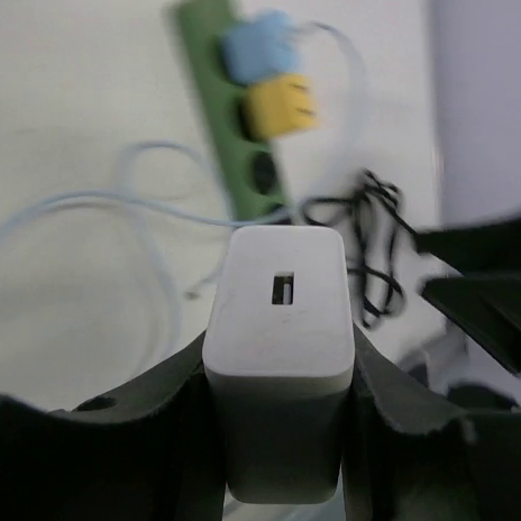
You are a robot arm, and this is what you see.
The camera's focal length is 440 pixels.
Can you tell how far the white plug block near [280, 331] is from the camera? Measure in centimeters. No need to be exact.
around 9 centimeters
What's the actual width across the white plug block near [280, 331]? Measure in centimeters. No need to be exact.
around 3 centimeters
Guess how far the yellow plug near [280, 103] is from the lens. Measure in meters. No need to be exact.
around 0.33 meters
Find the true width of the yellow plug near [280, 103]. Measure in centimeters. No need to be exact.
around 5 centimeters
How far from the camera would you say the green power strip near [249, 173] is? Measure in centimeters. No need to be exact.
around 36 centimeters
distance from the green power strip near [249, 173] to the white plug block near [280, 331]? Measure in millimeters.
around 284 millimeters
